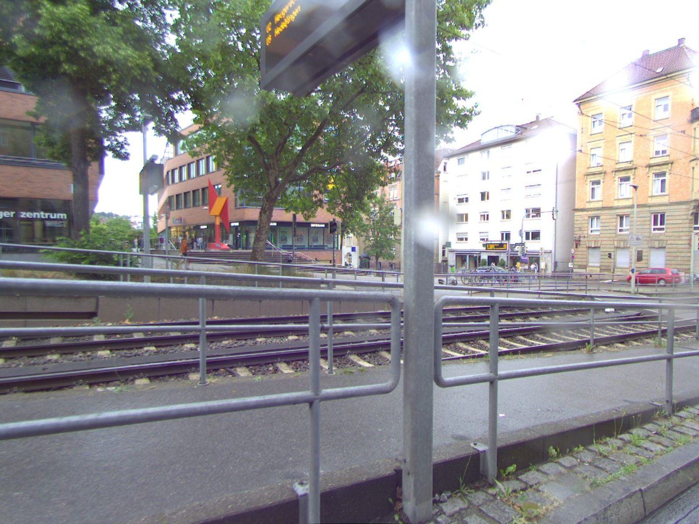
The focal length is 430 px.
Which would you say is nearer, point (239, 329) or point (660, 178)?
point (239, 329)

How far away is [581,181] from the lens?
48684 mm

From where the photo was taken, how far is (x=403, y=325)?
33.8 ft

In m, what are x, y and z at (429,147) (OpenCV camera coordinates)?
(0.39, -0.54, 2.11)

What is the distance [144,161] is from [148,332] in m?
3.79

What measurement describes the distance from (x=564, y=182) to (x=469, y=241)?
48.7 ft

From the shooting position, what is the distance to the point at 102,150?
17327 millimetres

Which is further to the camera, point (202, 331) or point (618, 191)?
point (618, 191)

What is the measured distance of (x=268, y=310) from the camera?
11.3m

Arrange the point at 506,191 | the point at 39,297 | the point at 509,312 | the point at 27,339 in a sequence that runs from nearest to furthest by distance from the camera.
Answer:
the point at 27,339, the point at 39,297, the point at 509,312, the point at 506,191

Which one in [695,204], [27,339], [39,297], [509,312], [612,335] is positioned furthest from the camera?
[695,204]

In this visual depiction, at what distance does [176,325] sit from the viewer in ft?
29.8

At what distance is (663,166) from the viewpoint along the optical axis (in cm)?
4165

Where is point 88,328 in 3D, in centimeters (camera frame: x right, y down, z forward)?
(-492, 120, 821)

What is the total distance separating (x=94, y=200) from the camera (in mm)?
25204

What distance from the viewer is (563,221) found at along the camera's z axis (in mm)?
53782

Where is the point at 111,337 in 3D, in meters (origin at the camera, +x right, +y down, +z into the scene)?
(-4.44, 1.36, 8.11)

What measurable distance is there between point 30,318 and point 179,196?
4813cm

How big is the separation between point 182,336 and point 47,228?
20.3m

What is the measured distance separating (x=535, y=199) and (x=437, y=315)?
4842 cm

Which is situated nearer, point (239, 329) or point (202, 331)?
point (239, 329)

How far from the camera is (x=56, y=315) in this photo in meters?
8.90

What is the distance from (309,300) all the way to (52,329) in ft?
19.2
